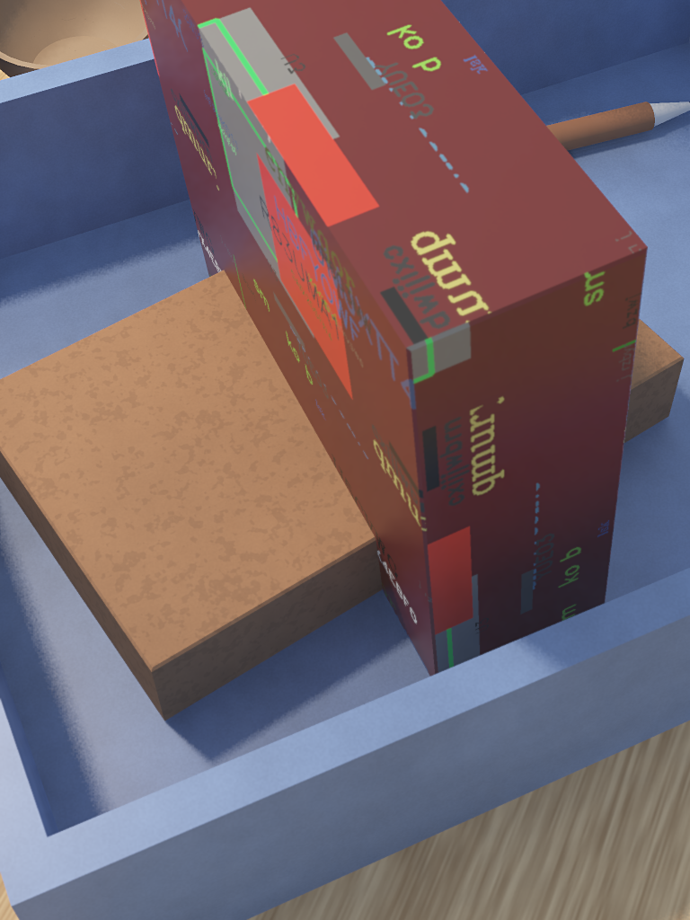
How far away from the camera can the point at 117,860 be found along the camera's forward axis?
33.4 cm

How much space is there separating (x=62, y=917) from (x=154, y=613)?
0.102 m

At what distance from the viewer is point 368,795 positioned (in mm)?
370

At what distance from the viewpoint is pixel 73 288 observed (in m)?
0.549

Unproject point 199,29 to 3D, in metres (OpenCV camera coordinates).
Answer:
(-0.039, -0.116, 0.374)

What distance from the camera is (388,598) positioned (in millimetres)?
458

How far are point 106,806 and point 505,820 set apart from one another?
0.392 feet

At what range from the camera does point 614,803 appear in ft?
1.377

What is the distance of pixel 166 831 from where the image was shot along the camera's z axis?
0.338 meters

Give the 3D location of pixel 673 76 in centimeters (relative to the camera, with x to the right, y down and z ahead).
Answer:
(14.6, -17.1, 62.2)

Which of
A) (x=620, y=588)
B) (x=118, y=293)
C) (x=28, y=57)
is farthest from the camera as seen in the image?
(x=28, y=57)

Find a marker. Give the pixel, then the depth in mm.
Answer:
(614, 123), 587 mm

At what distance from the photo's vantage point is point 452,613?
406 millimetres

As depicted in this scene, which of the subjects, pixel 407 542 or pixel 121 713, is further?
pixel 121 713

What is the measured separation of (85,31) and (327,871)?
1.367ft

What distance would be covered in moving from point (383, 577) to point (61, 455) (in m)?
0.112

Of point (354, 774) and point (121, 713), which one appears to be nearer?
point (354, 774)

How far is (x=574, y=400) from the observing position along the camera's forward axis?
0.348 meters
